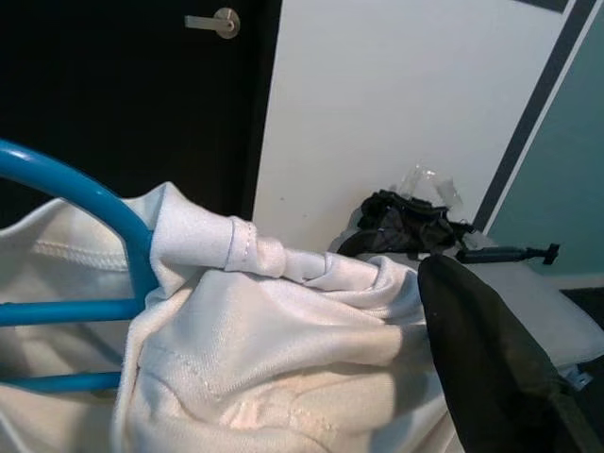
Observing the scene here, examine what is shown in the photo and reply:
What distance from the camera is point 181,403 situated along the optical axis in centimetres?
7.5

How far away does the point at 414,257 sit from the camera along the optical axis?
102.2 centimetres

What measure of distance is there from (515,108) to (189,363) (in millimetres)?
1282

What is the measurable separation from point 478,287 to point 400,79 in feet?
3.224

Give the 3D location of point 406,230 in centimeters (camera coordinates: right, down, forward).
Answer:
(28.1, 2.7, 102.0)

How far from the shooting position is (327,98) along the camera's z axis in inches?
37.05

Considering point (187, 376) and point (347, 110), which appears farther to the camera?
point (347, 110)

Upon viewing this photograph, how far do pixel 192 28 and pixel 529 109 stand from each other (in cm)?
97.2

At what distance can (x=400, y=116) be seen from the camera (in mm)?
1021

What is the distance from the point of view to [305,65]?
890 millimetres

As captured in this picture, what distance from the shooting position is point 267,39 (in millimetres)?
834

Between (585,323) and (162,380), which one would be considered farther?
(585,323)

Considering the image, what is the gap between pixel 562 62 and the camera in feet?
3.567

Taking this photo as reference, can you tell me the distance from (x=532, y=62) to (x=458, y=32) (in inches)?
10.82

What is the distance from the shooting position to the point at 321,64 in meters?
0.899

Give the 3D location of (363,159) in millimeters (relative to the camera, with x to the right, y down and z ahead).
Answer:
(173, -166, 1054)

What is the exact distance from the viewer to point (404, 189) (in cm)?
109.5

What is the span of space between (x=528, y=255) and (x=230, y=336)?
1257 mm

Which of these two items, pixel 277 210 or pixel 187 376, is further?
pixel 277 210

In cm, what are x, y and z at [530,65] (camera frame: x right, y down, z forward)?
(63.8, -42.8, 105.8)

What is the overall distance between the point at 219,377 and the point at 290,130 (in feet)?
2.998
